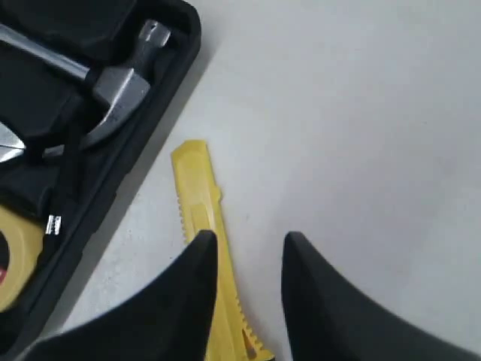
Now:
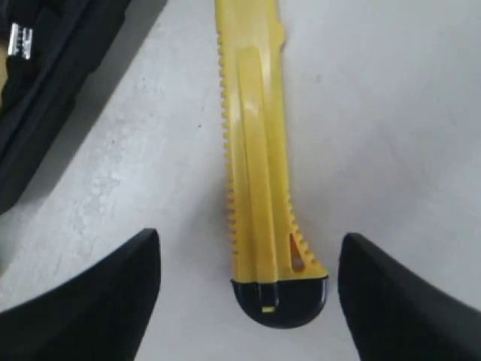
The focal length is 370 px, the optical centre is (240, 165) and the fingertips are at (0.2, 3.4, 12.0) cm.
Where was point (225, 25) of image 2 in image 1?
[182, 191]
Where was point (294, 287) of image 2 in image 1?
out of view
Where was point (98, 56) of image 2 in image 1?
[99, 221]
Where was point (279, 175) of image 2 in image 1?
[228, 287]
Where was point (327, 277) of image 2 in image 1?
[274, 358]
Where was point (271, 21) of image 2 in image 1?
[211, 187]
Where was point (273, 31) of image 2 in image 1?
[212, 193]
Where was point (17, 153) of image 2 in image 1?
[46, 296]
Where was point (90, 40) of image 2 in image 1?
[95, 214]
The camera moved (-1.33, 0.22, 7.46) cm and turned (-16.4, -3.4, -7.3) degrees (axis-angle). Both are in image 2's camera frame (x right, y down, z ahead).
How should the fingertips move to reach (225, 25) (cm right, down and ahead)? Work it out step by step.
Match in image 1: (182, 191)
Lens distortion: small
With the camera's turn undone = (182, 191) rotated by (16.4, 3.4, 7.3) degrees = (207, 78)
Parallax in y = 78 - 25 = 53 px
Pixels from centre = 78 - 165 = -87 px
Depth = (focal length · move down - pixels from centre · move ahead) / parallax = (370 · 0.22 - (-87) · 7.46) / 53 = (81.4 - (-649.02)) / 53 = 730.42 / 53 = 13.8 cm
Right of the camera = (x - centre x) · depth / focal length = (225 - 240) · 13.8 / 370 = -0.6 cm
Down from the camera = (y - centre y) · depth / focal length = (25 - 165) · 13.8 / 370 = -5.2 cm
Offset = (right, down, depth) - fingertips = (-0.6, -5.2, 13.8) - (0.2, 3.4, 12.0) = (-0.8, -8.6, 1.8) cm
Between the fingers? no
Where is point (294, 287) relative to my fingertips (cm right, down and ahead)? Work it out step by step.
Match in image 1: out of view, so can't triangulate
Depth ≈ 14.2 cm
Right of the camera = (x - centre x) · depth / focal length = (294 - 240) · 14.2 / 370 = 2.1 cm
Down from the camera = (y - centre y) · depth / focal length = (287 - 165) · 14.2 / 370 = 4.7 cm
Offset = (right, down, depth) - fingertips = (2.1, 4.7, 14.2) - (0.2, 3.4, 12.0) = (1.9, 1.3, 2.2) cm
Between the fingers? no
